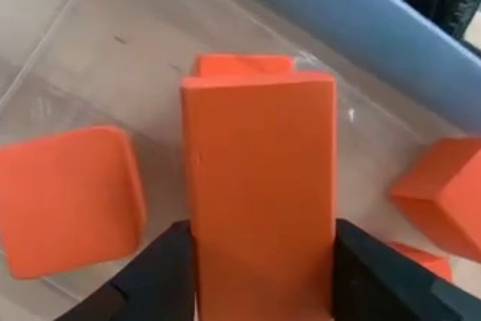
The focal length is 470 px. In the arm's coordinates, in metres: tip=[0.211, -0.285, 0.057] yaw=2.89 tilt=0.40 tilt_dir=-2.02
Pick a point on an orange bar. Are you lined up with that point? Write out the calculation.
Orange bar: pixel (260, 193)
Spot straight below the gripper: (261, 238)
Error right in the image ≈ -0.004 m
Error up in the image ≈ 0.010 m
Image right, in the arm's axes = (cos(yaw), sin(yaw)) = (cos(2.89), sin(2.89)) = (-0.969, 0.249)
Image up, in the arm's axes = (-sin(yaw), cos(yaw)) = (-0.249, -0.969)
Move = error right · image right + error up · image up = -0.004 · (-0.969, 0.249) + 0.010 · (-0.249, -0.969) = (0.001, -0.011) m
Target = tip + move = (0.211, -0.285) + (0.001, -0.011) = (0.212, -0.296) m
Distance to move = √(0.001² + (-0.011)²) = 0.011 m
Lined up (within 0.02 m)? 0.011 < 0.02, so yes
